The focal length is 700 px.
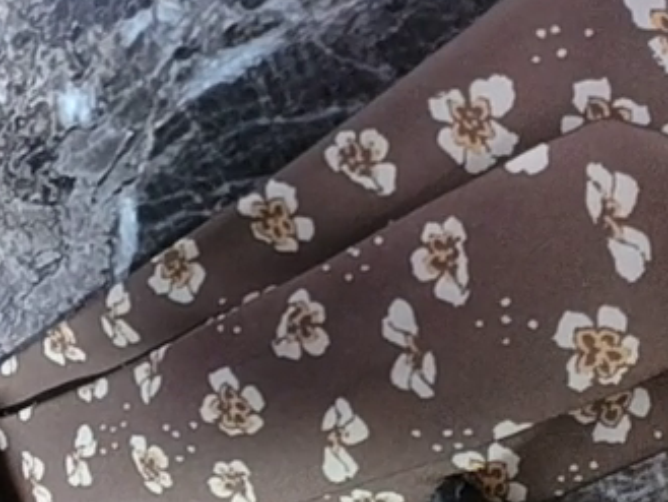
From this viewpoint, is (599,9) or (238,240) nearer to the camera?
(599,9)

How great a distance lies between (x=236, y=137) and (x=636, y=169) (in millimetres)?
59

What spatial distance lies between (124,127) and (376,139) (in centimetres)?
4.6

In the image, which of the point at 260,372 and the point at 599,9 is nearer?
the point at 599,9

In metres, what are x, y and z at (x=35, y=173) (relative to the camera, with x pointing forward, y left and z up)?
(0.123, 0.057, 0.014)

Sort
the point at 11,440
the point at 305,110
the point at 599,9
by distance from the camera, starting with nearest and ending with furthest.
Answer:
1. the point at 599,9
2. the point at 305,110
3. the point at 11,440

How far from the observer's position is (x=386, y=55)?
0.313ft

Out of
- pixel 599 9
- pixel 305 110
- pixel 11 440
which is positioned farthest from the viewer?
pixel 11 440

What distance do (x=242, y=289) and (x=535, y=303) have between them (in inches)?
1.77

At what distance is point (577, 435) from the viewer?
0.301 feet

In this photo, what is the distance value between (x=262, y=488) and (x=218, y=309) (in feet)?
0.10

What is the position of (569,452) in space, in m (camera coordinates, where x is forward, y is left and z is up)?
(0.093, -0.034, -0.028)

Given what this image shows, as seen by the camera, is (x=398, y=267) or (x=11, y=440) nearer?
(x=398, y=267)

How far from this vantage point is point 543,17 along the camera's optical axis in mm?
84

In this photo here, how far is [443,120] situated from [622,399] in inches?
1.77

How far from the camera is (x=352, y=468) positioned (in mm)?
99

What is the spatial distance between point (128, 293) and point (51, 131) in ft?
0.11

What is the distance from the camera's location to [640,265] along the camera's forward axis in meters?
0.08

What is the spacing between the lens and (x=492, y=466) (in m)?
0.10

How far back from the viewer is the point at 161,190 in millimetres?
113

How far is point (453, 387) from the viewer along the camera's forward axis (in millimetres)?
91

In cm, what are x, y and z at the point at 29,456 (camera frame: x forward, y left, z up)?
(12.7, 6.0, -4.3)

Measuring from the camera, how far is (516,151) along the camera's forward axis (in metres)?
0.09
